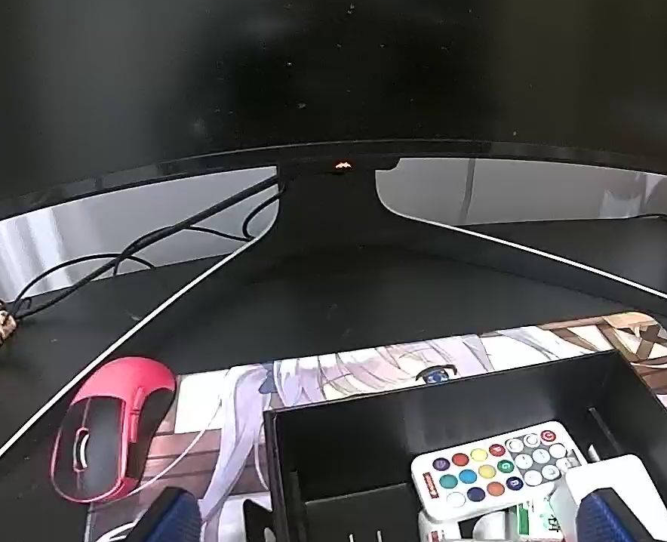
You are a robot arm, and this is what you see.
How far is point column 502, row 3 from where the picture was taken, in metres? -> Roughly 0.218 m.
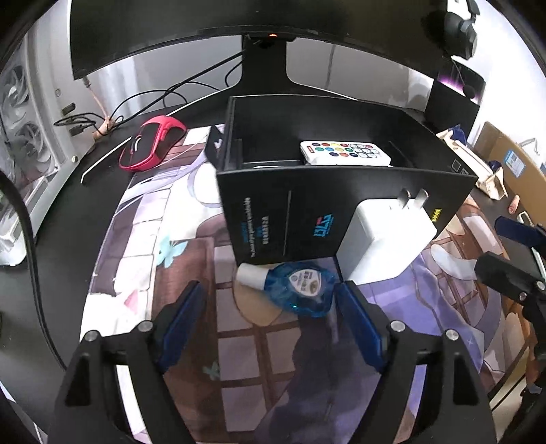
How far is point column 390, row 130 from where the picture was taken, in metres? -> Roughly 0.183 m.
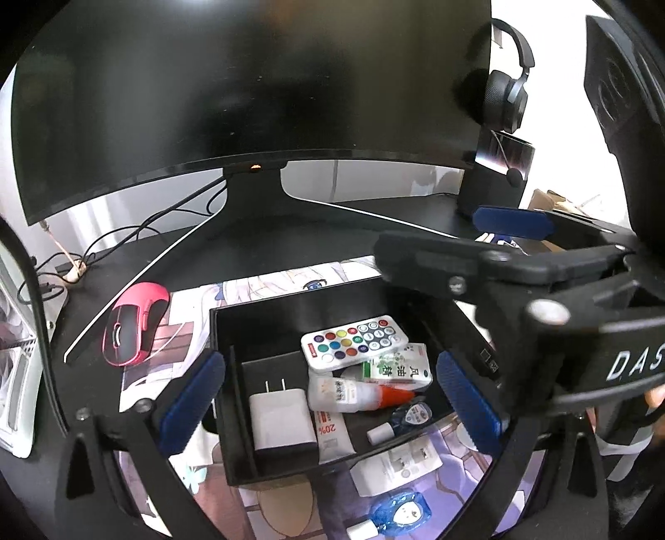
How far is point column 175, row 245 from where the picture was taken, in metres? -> Roughly 0.316 m.
